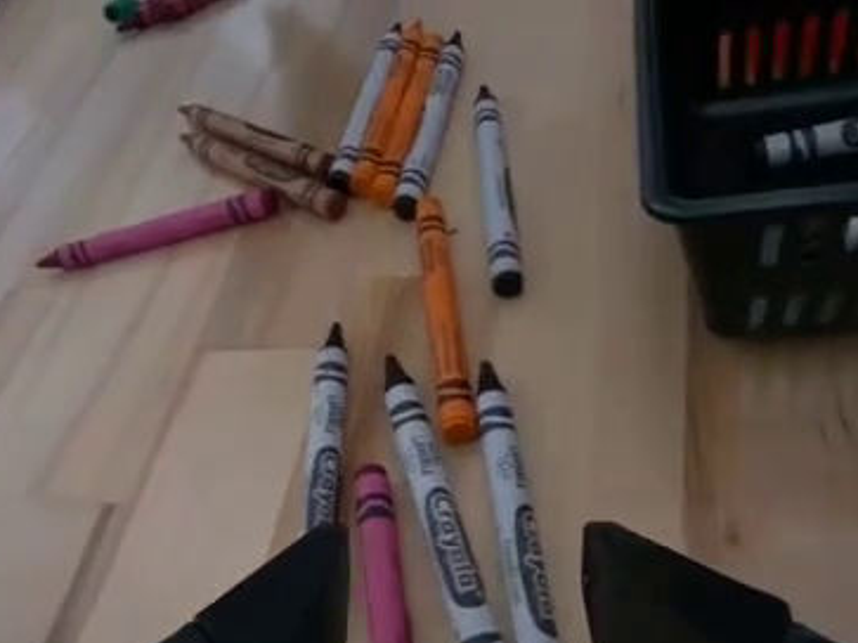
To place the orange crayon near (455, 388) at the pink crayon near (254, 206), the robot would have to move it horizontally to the left in the image.
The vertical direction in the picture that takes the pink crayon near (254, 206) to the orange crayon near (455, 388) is down.
